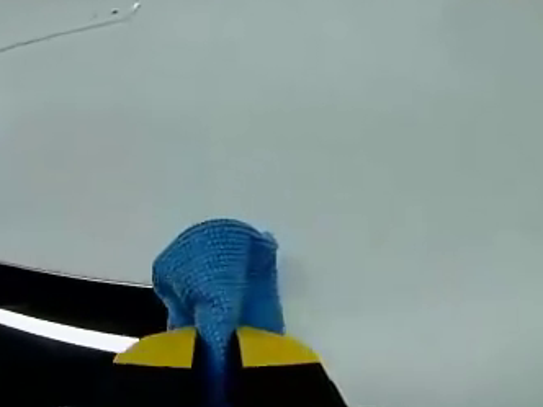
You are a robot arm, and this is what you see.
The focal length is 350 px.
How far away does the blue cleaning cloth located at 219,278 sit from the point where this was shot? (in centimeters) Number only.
11.6
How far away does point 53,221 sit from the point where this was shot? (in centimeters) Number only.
18.7
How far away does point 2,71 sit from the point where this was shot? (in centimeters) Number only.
31.2
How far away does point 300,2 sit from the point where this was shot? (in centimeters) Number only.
35.0
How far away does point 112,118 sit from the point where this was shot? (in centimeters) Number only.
24.1
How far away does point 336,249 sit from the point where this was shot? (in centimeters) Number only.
17.8
